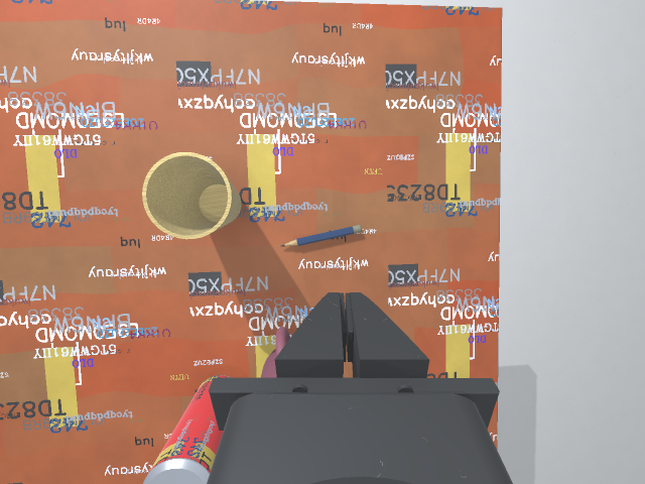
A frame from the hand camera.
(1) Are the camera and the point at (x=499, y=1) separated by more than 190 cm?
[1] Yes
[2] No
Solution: 2
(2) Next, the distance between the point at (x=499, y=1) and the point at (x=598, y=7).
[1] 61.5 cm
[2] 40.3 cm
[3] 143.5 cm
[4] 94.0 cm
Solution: 2
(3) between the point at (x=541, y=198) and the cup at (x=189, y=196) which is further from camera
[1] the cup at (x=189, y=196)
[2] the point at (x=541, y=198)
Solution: 2
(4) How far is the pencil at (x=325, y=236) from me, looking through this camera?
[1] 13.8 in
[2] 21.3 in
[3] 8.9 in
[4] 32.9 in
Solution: 1
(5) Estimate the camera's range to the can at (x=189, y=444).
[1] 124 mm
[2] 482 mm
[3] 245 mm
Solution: 3
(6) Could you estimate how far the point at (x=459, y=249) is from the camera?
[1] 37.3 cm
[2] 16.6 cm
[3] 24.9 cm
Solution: 1
